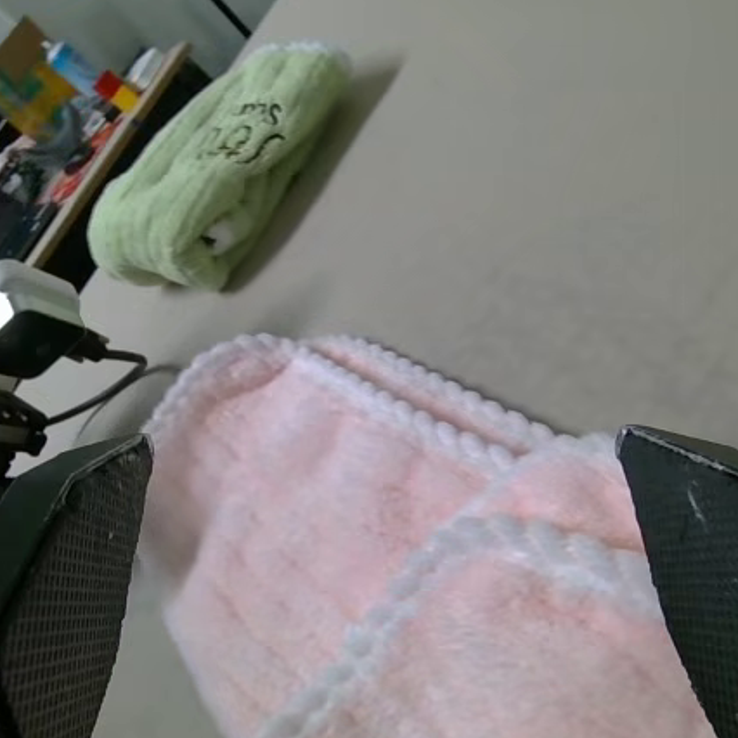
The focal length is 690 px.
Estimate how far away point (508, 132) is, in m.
0.27
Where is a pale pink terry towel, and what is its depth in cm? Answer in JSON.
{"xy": [414, 621], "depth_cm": 16.0}
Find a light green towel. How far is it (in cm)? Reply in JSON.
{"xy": [186, 213], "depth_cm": 35.8}
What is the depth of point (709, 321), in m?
0.17
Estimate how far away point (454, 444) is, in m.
0.19
